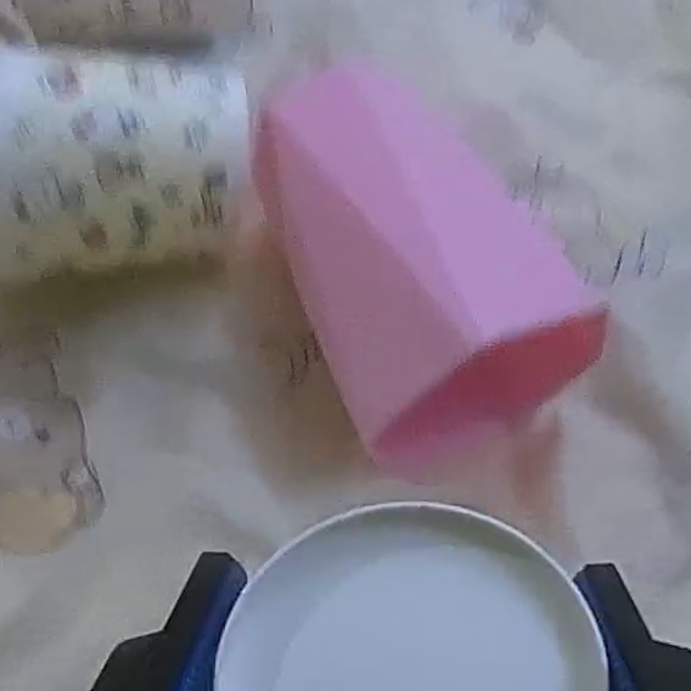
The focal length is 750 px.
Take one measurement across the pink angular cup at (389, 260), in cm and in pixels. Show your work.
Actual span ≈ 5.5 cm
Endpoints: (303, 303), (514, 200)
Apparent span = √((514 − 303)² + (303 − 200)²) = 235 px
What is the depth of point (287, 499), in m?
0.188
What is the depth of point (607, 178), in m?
0.232
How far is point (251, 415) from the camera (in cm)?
19.7
